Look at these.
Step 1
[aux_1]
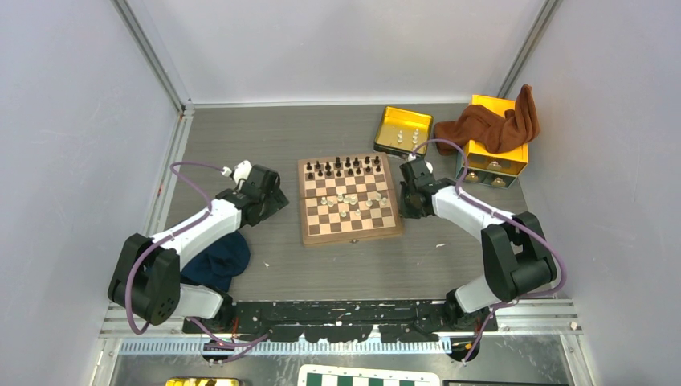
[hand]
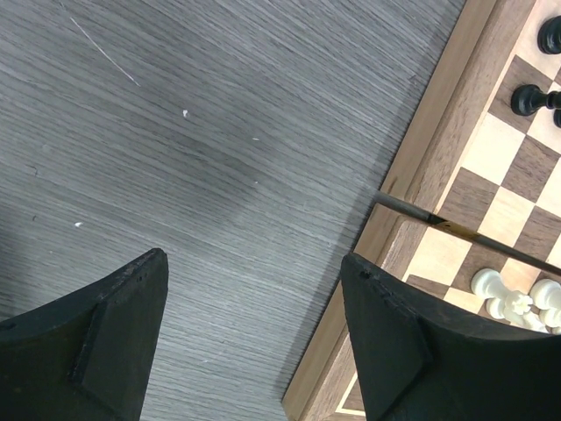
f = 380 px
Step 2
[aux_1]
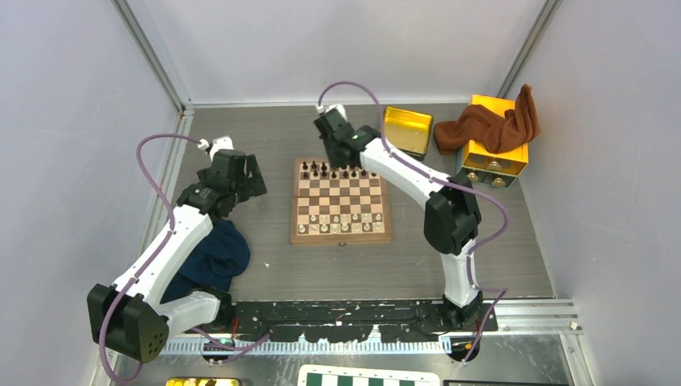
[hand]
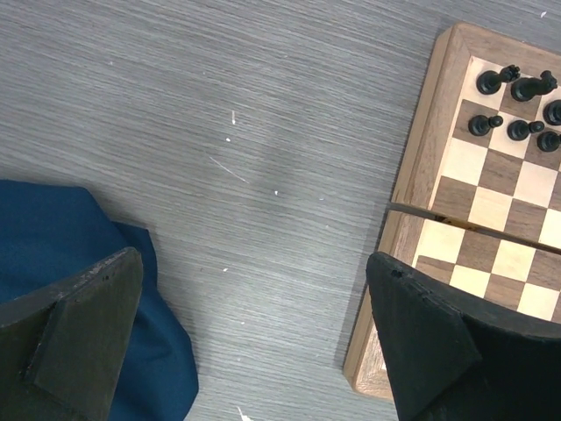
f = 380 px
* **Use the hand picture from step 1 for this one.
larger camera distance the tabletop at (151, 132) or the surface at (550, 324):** surface at (550, 324)
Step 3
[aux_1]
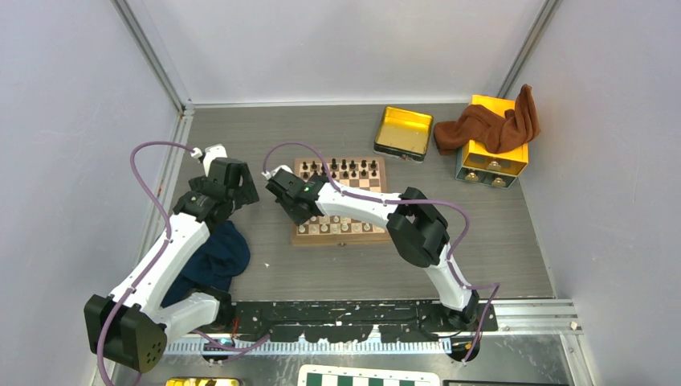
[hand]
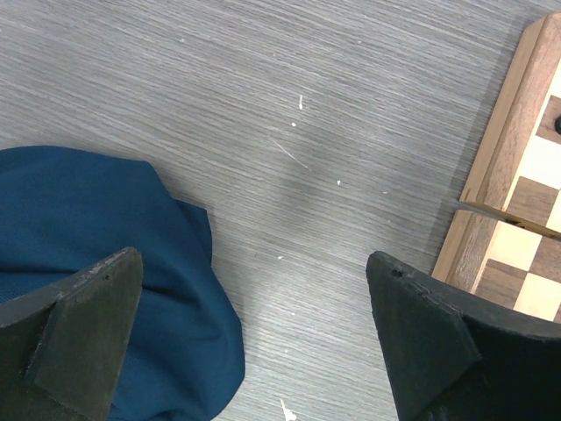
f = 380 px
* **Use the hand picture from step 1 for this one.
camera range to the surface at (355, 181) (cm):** 21.3
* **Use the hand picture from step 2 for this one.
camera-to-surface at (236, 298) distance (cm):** 30.0
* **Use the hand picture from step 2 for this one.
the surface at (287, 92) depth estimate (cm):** 29.8
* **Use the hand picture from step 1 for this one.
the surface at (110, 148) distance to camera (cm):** 16.9
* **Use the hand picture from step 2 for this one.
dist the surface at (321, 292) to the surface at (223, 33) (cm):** 21.7
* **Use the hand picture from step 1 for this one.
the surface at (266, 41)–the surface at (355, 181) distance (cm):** 8.7
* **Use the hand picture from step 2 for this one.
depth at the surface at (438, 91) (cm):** 29.0
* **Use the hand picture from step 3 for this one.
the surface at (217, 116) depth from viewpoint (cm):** 28.5
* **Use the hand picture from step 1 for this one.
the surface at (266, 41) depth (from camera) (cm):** 17.8
